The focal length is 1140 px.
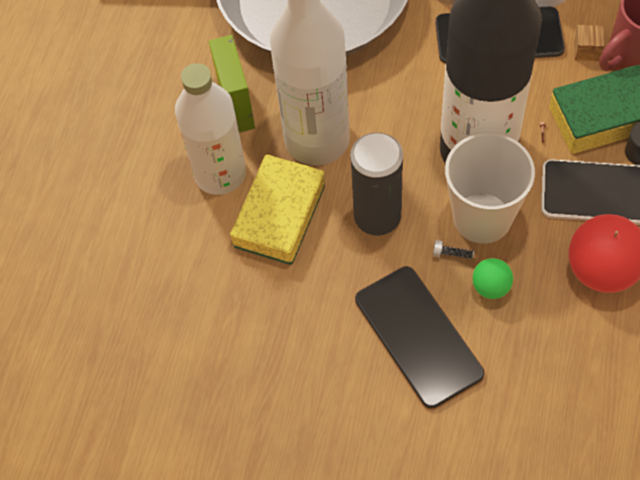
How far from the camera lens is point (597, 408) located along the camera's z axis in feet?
3.778

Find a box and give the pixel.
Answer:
(232, 79)

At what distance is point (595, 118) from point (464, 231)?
7.84 inches

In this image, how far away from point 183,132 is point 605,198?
46.6 centimetres

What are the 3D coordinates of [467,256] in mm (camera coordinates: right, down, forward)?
(159, 18, 1227)

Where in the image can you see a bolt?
(451, 251)

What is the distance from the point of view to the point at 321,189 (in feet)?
4.179

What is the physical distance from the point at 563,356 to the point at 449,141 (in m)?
0.262

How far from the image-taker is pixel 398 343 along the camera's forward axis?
1187 millimetres

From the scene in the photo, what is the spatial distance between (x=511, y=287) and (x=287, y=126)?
0.984ft

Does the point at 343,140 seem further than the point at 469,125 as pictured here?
Yes

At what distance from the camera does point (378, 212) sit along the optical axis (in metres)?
1.204

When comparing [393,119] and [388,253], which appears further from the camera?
[393,119]

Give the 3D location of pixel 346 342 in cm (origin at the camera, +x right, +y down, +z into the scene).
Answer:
(2.8, 10.8, 119.9)

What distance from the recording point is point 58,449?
1.161 meters

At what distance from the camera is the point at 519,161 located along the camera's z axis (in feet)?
3.917

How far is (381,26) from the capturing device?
4.514 feet

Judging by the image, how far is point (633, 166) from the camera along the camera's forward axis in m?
1.271

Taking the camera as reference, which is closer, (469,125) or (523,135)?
(469,125)
